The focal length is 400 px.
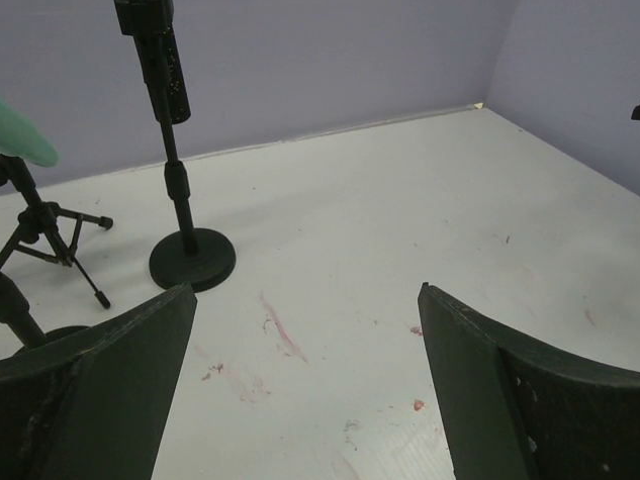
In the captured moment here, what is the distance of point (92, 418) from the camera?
84 millimetres

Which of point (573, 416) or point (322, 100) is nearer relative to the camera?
point (573, 416)

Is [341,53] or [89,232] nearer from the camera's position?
[89,232]

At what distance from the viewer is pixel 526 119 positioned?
0.919m

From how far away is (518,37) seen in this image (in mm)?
880

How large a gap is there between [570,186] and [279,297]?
1.946 feet

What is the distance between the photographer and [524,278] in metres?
0.542

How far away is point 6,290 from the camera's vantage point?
30.8 cm

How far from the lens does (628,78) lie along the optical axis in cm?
71.5

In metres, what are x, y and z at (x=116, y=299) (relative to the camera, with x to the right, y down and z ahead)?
(-0.245, 0.072, 0.475)

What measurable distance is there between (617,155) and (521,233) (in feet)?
1.142

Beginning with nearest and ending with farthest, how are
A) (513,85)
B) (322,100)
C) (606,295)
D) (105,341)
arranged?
(105,341), (606,295), (322,100), (513,85)

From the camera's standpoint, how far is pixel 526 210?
26.04 inches

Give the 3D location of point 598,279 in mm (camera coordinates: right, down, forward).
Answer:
(393, 56, 549)

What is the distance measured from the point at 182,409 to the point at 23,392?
35.6 cm

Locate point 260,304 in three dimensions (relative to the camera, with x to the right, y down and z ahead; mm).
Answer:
(-73, 79, 482)

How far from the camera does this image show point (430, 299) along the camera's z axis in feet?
0.440

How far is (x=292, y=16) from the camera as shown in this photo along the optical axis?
2.151ft

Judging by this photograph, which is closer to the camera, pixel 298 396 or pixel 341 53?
pixel 298 396

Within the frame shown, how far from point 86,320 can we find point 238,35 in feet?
1.571

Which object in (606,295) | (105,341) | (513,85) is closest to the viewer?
(105,341)

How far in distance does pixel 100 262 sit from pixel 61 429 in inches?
19.84

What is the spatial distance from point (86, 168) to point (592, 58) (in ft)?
3.121
